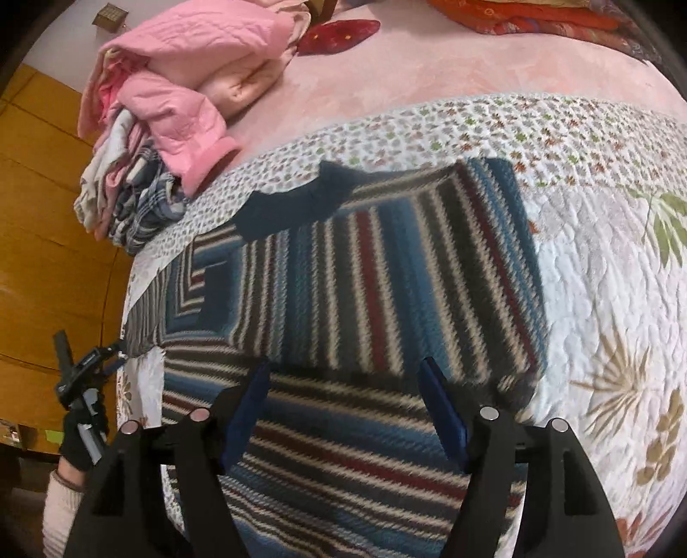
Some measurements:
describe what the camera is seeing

A striped knit garment is partly folded on a bed with a floral quilt, with a pile of clothes at the upper left and black grippers in view.

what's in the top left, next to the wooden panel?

a pile of clothes, mostly pink

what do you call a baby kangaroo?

a joey

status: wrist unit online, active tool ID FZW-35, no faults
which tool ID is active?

FZW-35

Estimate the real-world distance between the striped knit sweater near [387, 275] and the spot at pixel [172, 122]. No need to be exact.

0.55 metres

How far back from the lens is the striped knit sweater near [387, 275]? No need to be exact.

0.22 metres

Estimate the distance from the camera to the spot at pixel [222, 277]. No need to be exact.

0.34 metres

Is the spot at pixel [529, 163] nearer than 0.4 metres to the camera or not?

Yes

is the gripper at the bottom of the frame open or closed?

open

